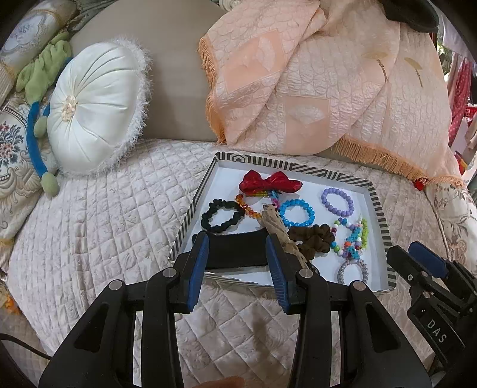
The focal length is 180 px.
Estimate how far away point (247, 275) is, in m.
0.230
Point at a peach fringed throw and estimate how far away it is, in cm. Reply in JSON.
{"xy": [303, 77], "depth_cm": 30.6}
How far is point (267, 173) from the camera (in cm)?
35.7
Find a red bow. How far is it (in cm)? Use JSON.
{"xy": [252, 184], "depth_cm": 30.4}
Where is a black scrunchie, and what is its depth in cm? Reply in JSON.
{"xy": [216, 203], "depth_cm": 29.8}
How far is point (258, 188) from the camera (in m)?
0.303
